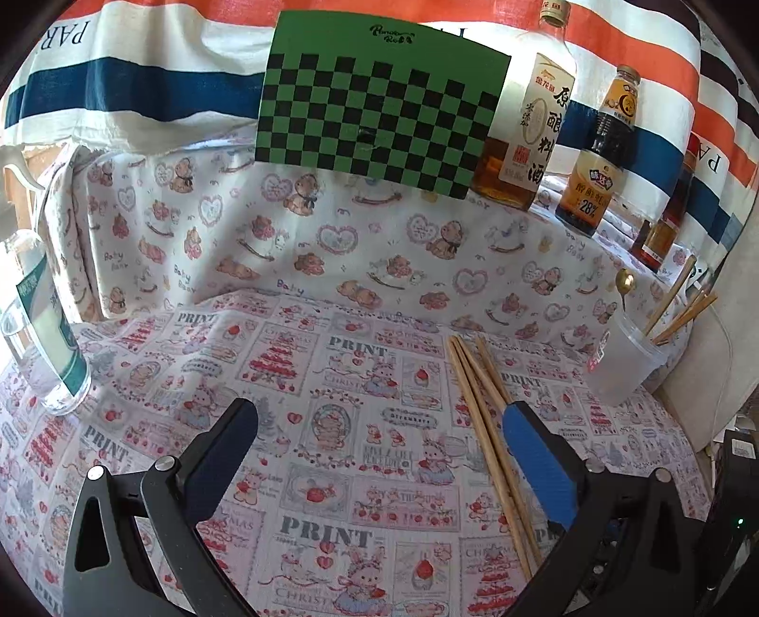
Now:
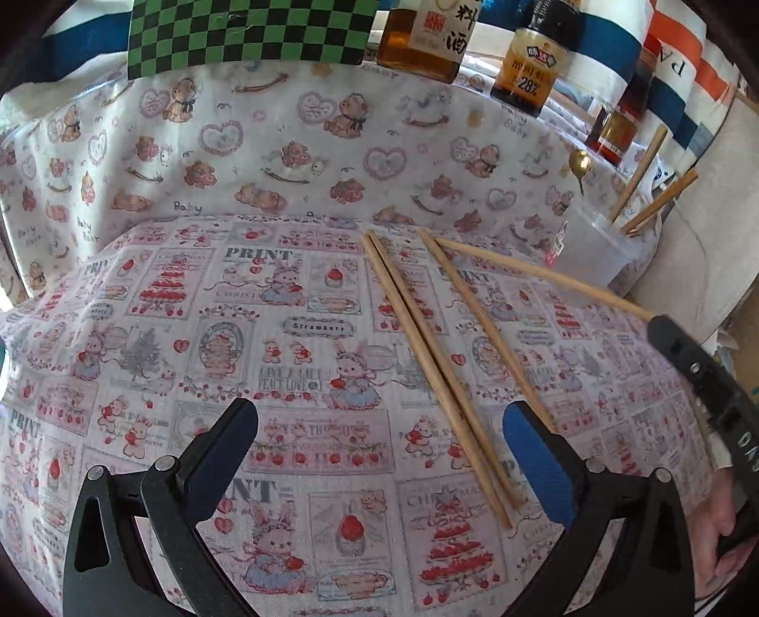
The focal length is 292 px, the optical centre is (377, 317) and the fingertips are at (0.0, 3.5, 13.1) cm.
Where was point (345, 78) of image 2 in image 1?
[447, 205]
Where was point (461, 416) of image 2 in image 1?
[509, 494]
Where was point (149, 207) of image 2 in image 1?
[253, 278]
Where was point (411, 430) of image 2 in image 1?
[474, 502]
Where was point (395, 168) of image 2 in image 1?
[477, 286]
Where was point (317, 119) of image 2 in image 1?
[421, 240]
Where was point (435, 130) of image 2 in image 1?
[512, 256]
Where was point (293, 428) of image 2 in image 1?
[389, 494]
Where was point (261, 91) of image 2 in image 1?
[377, 205]
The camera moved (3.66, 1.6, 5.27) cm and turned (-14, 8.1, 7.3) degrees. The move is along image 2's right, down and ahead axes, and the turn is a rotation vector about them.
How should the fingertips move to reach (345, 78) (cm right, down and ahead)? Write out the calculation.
Match in image 1: (447, 205)
Lens distortion: too large to triangulate
Depth ≈ 15.7 cm
Right of the camera ≈ -2.4 cm
Down from the camera ≈ -17.2 cm
From the fingertips = (right, down, depth) − fingertips = (-2.4, -17.2, 15.7) − (0.0, 3.5, 13.1) = (-2.4, -20.7, 2.6) cm
If I closed now, would that point be between the fingertips? no
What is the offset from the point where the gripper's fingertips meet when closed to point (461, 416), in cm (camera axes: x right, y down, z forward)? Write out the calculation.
Match in image 1: (509, 494)
Lens distortion: too large to triangulate
Depth ≈ 15.8 cm
Right of the camera ≈ 4.9 cm
Down from the camera ≈ 5.7 cm
From the fingertips = (right, down, depth) − fingertips = (4.9, 5.7, 15.8) − (0.0, 3.5, 13.1) = (4.9, 2.2, 2.7) cm
If I closed now, would that point be between the fingertips? no
